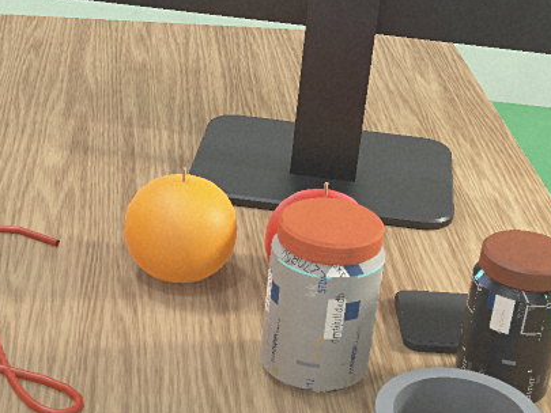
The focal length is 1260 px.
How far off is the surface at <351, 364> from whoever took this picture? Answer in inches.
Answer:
30.9
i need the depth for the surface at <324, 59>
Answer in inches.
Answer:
39.9
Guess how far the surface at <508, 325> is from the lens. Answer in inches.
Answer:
30.1
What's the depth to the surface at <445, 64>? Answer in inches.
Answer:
53.8
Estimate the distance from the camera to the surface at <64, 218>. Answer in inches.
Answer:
38.3
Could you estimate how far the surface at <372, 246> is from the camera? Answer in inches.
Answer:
29.7
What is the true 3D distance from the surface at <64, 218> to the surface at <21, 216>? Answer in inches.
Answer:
1.3
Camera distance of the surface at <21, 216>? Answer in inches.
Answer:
38.2
